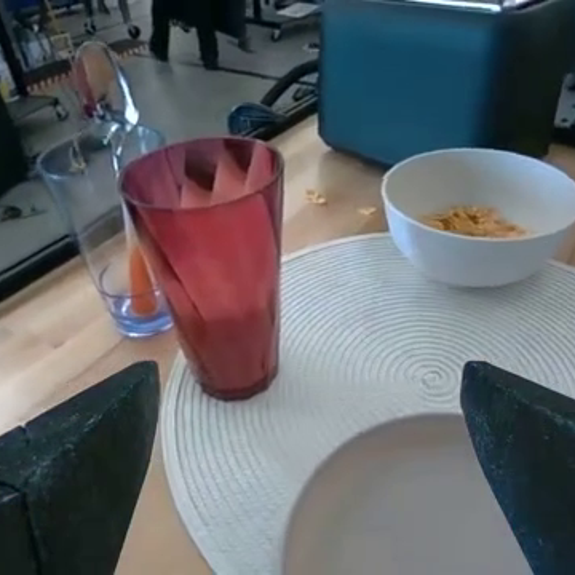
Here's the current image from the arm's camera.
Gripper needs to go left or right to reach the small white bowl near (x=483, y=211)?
Right
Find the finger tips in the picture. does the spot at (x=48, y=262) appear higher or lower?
Higher
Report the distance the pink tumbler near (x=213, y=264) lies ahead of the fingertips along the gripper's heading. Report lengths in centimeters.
About 16.2 cm
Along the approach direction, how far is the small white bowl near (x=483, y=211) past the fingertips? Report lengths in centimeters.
About 36.3 cm
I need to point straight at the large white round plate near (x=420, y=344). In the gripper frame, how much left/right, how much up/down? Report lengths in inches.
Right by 4.0 in, then down by 4.2 in
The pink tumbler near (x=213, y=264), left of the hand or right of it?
Left
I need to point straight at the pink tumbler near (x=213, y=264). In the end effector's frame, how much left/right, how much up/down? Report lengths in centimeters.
Left by 3.8 cm, then down by 2.3 cm
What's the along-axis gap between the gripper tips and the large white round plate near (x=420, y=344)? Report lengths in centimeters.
About 24.3 cm
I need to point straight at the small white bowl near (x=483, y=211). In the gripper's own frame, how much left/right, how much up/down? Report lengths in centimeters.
Right by 18.4 cm, then down by 3.4 cm
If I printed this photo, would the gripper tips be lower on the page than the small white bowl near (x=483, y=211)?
Yes
